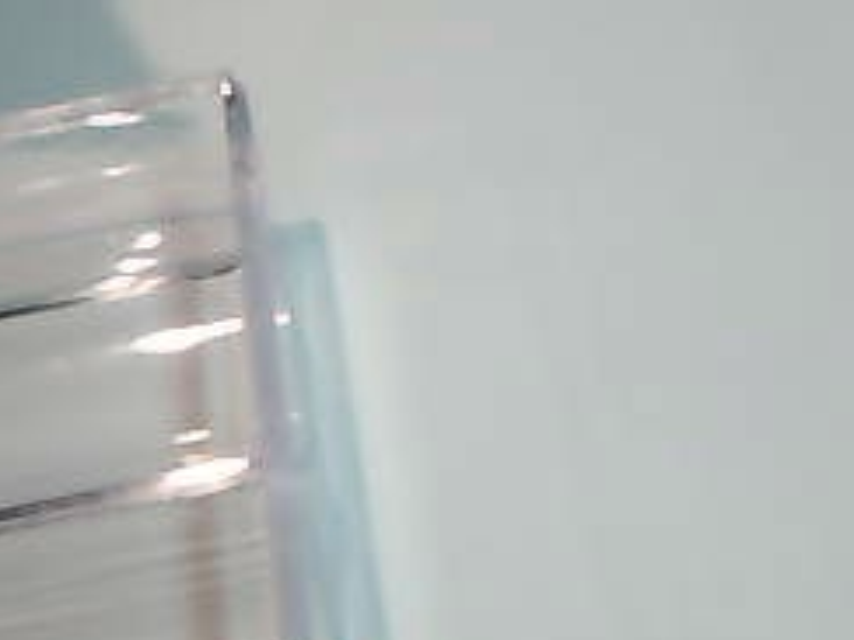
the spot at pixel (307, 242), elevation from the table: 0.0 cm
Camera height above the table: 13.5 cm
